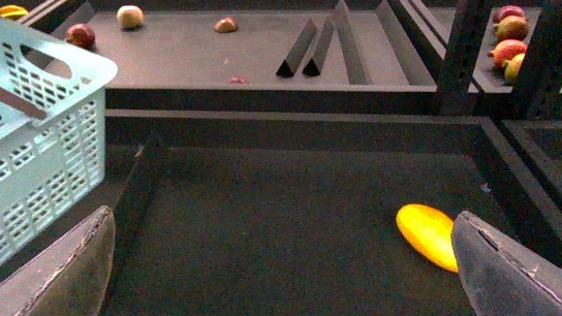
Side offset from my fingertips to the basket at pixel (6, 198)? [centimeters] Positive means right.
-26.6

Quick one: depth of the basket at pixel (6, 198)? [centimeters]
43.3

